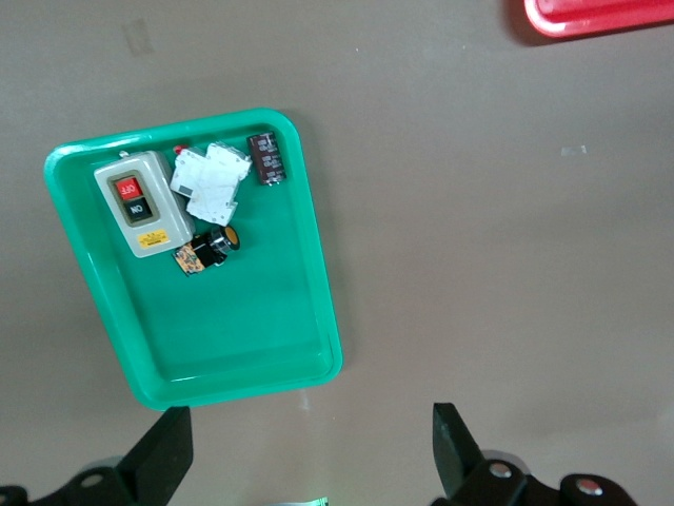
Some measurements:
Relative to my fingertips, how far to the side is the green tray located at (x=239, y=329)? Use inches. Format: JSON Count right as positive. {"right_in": -4.6}
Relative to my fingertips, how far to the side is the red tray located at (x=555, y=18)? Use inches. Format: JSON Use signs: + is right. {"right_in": 8.8}
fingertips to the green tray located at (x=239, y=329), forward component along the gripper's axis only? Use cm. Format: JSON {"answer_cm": 34.2}
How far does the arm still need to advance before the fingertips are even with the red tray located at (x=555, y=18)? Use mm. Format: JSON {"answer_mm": 261}
